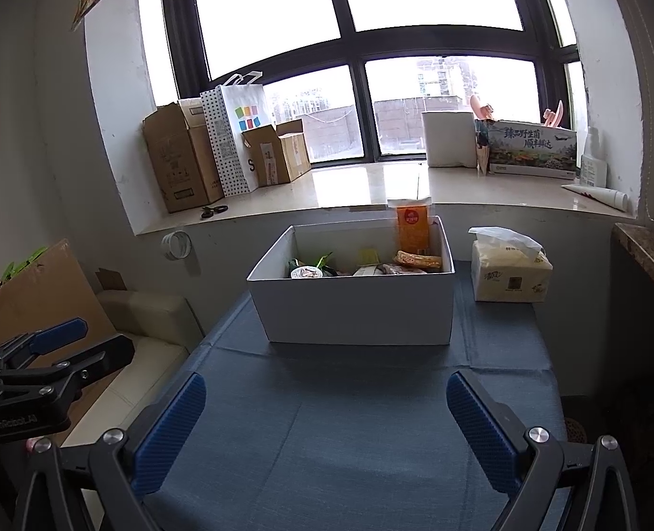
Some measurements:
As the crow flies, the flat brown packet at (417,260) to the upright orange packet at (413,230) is 76 millimeters.
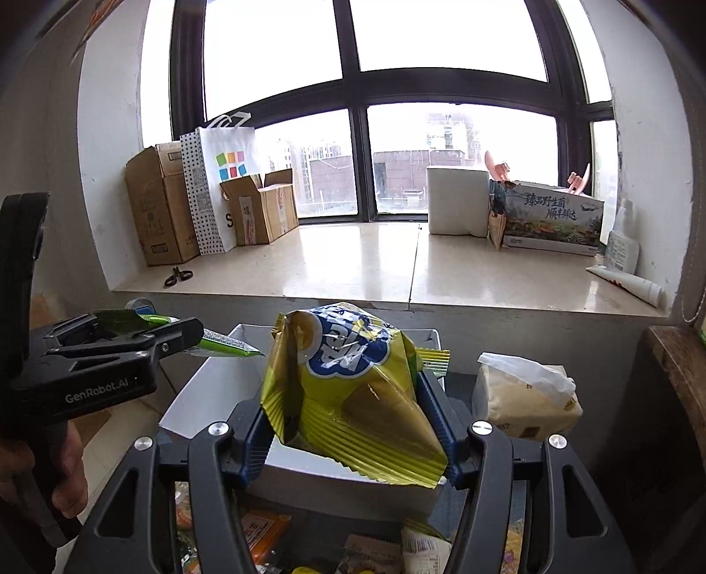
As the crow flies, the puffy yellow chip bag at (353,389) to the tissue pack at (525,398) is 276 millimeters.
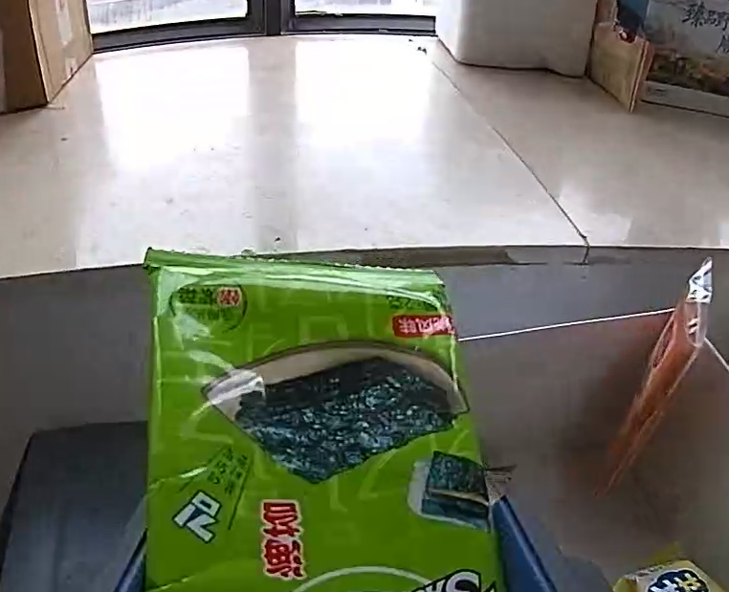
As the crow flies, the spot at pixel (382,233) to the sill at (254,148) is 149 millimeters.
